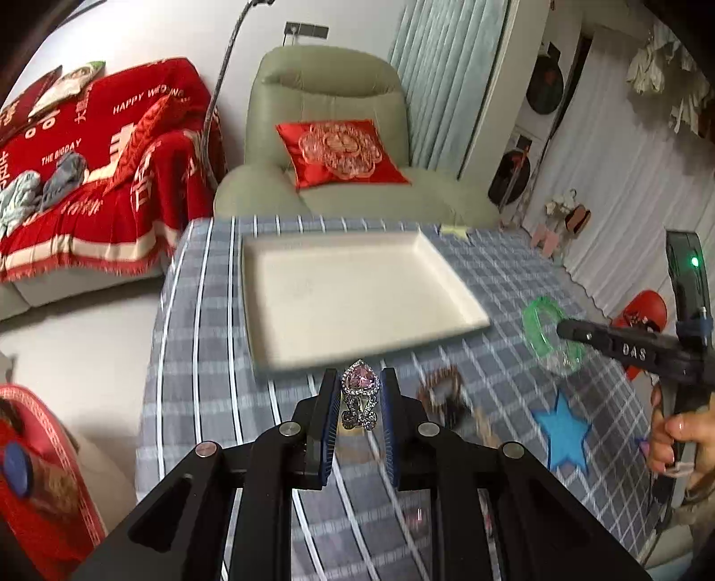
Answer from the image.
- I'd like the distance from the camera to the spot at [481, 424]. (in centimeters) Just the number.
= 25.9
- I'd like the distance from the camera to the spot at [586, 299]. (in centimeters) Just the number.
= 174.8
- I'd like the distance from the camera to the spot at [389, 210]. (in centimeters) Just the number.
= 78.0
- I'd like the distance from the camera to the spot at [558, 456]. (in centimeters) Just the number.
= 23.6
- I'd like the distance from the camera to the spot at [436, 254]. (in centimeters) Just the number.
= 42.3
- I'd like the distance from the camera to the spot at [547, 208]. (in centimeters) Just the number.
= 181.4
